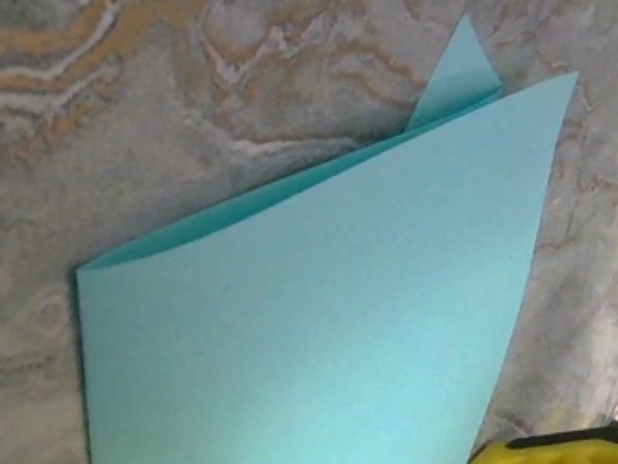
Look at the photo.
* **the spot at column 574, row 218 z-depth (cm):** 19.8
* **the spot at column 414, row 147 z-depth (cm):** 9.8
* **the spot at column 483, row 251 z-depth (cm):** 13.6
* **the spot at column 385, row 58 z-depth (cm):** 8.9
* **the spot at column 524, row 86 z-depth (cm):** 13.2
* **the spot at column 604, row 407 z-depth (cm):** 41.8
